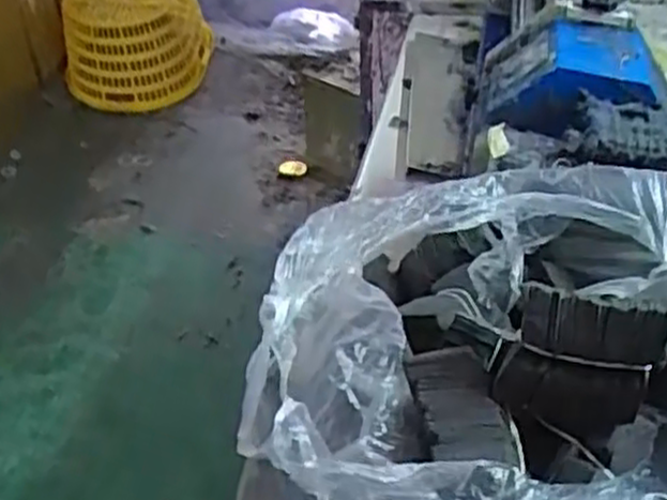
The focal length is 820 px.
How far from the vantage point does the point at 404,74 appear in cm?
125.4

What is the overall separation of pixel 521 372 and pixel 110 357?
1371 mm

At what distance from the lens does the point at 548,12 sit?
86.2 centimetres

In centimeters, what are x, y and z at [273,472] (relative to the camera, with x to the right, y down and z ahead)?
(-4.4, 16.4, 60.1)

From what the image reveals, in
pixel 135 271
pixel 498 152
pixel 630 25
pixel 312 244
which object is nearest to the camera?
pixel 312 244

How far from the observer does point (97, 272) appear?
1.901 meters

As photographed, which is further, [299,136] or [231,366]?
[299,136]

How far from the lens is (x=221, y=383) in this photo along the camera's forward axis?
1.673 meters

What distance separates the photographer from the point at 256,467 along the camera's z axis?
65.5 cm

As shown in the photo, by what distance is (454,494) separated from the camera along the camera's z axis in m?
0.481

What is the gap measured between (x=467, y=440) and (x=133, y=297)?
143.7 cm

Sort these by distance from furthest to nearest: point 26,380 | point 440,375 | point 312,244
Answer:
point 26,380
point 312,244
point 440,375

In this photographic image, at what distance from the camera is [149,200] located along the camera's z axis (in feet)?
6.707

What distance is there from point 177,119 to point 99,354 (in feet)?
2.441

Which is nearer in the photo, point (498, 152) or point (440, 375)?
point (440, 375)

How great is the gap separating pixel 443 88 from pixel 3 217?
46.90 inches

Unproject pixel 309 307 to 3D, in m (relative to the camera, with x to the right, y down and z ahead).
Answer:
(-0.018, 0.048, 0.677)

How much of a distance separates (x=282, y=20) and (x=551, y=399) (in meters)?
2.144

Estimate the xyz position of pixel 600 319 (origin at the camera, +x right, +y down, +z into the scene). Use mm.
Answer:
(168, 43, 499)

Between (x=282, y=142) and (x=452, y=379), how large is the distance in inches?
67.49

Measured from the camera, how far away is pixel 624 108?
75.8cm

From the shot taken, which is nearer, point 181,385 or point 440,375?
point 440,375

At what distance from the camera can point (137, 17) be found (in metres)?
2.183
